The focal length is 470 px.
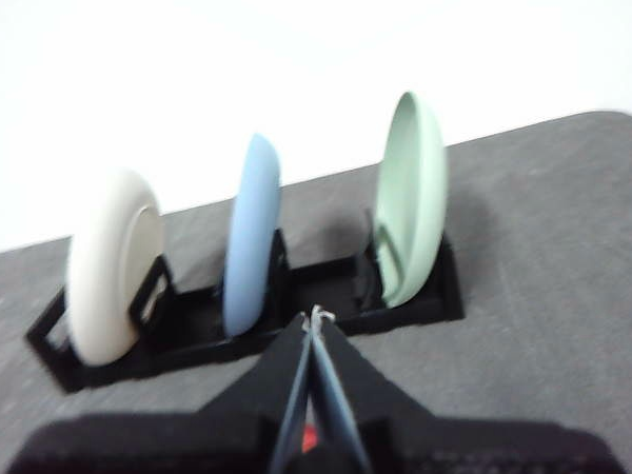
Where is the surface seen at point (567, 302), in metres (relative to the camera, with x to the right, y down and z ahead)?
(0.216, 0.057, 0.411)

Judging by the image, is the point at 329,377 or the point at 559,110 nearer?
the point at 329,377

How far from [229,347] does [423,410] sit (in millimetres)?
389

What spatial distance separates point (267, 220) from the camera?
1.262ft

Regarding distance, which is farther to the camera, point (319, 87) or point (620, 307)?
point (319, 87)

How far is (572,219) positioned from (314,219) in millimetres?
320

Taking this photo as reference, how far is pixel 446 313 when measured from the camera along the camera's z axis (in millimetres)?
428

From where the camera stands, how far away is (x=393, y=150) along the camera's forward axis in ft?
1.65

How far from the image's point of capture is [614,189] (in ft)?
1.78

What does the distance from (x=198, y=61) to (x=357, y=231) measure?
1.204 feet

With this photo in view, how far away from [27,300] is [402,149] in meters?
0.57

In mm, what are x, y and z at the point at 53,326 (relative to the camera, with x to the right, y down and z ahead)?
(-260, 88, 474)

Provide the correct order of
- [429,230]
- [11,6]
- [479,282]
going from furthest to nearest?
[11,6] → [479,282] → [429,230]

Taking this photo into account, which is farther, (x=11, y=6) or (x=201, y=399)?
(x=11, y=6)

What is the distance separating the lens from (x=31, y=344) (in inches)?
17.82

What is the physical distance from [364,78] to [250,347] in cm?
47.0

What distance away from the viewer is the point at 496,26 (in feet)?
2.27

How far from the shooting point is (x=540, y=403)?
33.6 cm

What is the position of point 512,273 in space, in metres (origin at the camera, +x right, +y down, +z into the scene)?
(0.191, 0.035, 0.463)

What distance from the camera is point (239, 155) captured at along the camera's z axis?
0.80 meters

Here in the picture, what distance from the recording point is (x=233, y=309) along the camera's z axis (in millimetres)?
393

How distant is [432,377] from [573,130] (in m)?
0.51

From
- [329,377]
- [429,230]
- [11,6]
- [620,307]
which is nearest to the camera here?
[329,377]
